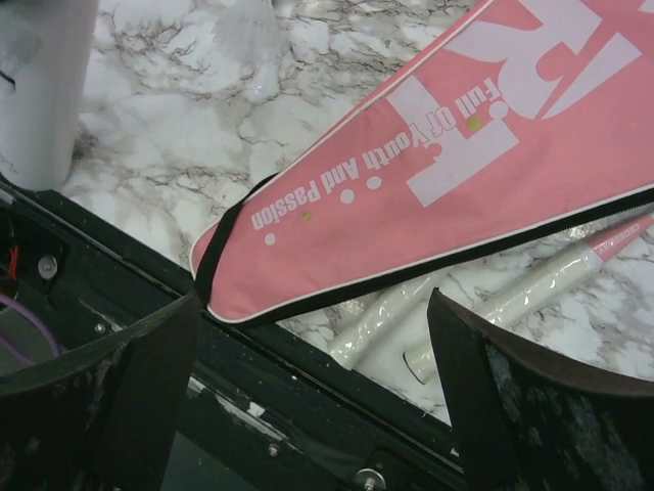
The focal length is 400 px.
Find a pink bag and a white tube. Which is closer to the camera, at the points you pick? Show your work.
Pink bag: pixel (473, 163), depth ≈ 29.8 cm
White tube: pixel (395, 302), depth ≈ 32.9 cm
Depths: 29.8 < 32.9
Answer: pink bag
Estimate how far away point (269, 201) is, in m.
0.355
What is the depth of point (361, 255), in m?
0.323
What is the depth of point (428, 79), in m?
0.319
